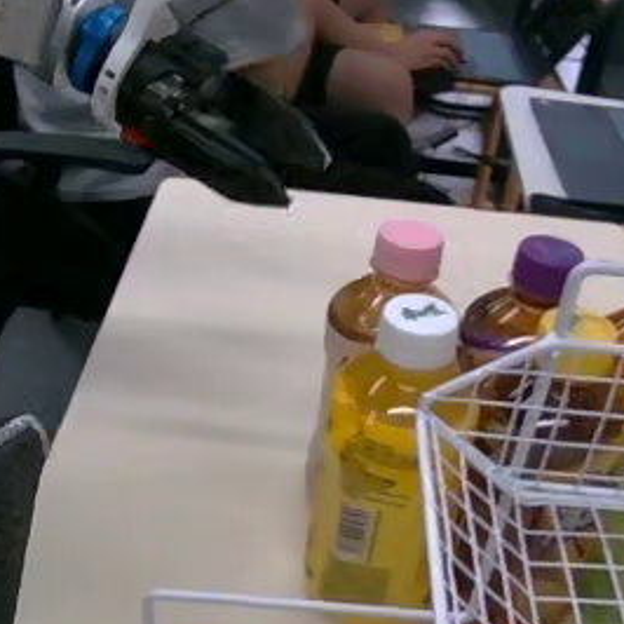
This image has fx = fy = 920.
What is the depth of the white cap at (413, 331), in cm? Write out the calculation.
Real span ≈ 3.0 cm
Endpoints: (379, 329), (456, 335)
Apparent span = √((456 − 379)² + (335 − 329)²) = 77 px
Depth = focal length × real span / apparent span = 920 × 3.0 / 77 = 35.8 cm
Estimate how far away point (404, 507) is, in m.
0.375
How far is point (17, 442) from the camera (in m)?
0.093
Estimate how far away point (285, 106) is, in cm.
50.2
